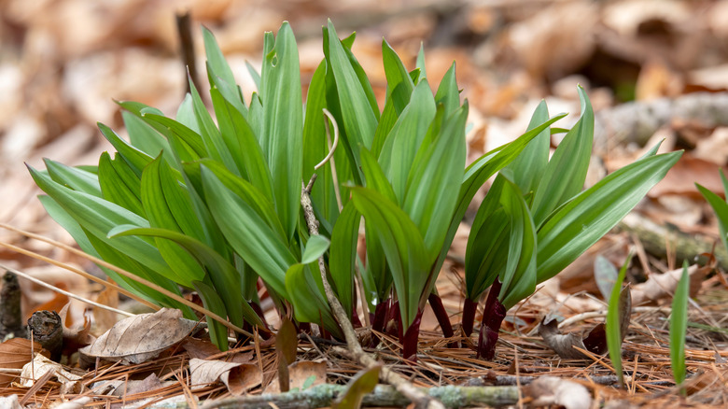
[INFO] the dry brown leaf at (141, 336) depth: 520 millimetres
[INFO] the green leaf at (283, 125) distance from lens: 497 millimetres
[INFO] pixel (574, 143) observed depth: 499 millimetres
